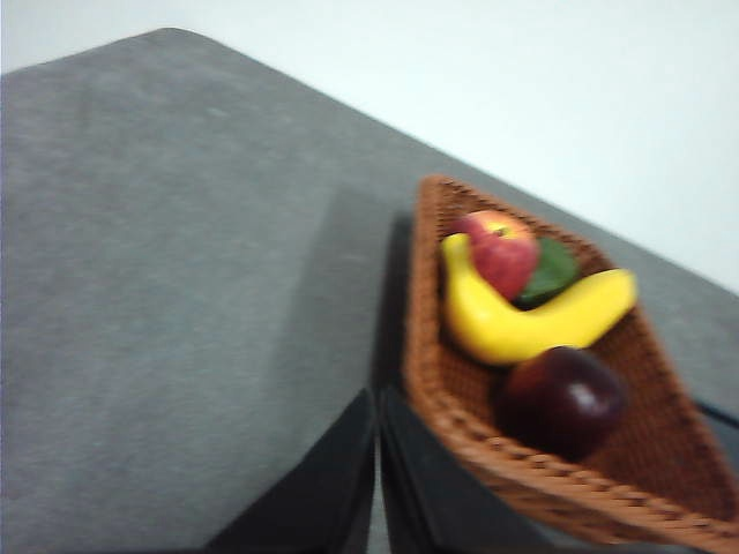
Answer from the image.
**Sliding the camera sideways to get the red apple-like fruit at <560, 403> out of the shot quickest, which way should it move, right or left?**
left

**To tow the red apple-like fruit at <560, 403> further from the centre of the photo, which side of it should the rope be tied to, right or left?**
right

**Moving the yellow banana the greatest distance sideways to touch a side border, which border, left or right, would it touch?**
left

